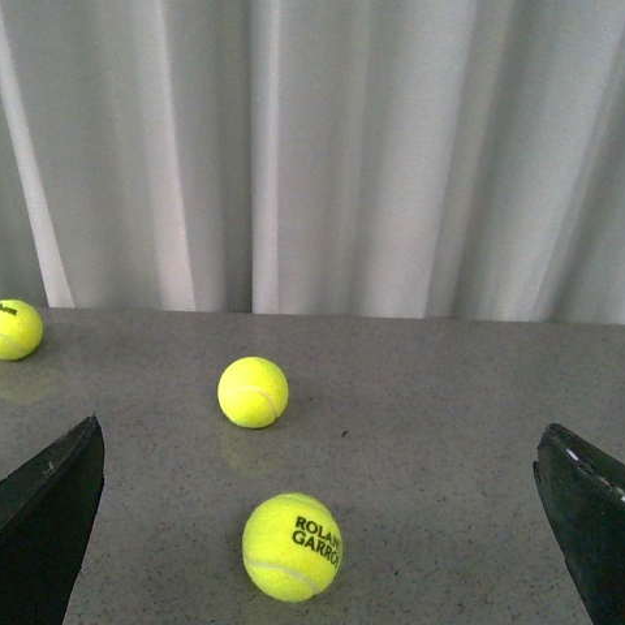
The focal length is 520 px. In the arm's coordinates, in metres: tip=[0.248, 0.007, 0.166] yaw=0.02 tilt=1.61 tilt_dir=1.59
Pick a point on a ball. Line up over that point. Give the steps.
Ball: at (292, 546)
Spot straight below the gripper: below the image
Gap right in the image ≈ 0.000 m
Gap up in the image ≈ 0.142 m
Image right, in the arm's axes = (cos(yaw), sin(yaw)) = (cos(0.02), sin(0.02)) = (1.000, 0.020)
Image up, in the arm's axes = (-sin(yaw), cos(yaw)) = (-0.020, 1.000)
Move = gap right · image right + gap up · image up = 0.000 · (1.000, 0.020) + 0.142 · (-0.020, 1.000) = (-0.003, 0.142) m
Goal = tip + move = (0.248, 0.007) + (-0.003, 0.142) = (0.245, 0.149) m
Distance to move = √((-0.003)² + 0.142²) = 0.142 m
Lined up to begin with (within 0.02 m)? 0.142 ≥ 0.02, so no
